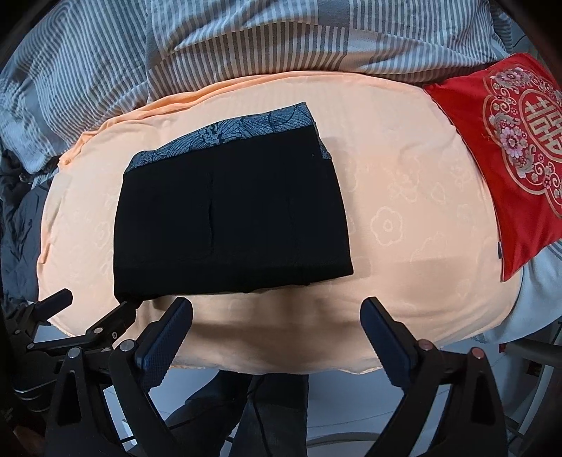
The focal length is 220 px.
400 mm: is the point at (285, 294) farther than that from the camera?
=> no
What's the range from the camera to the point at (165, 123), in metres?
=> approximately 0.348 m
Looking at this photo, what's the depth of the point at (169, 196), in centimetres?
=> approximately 22.4 cm
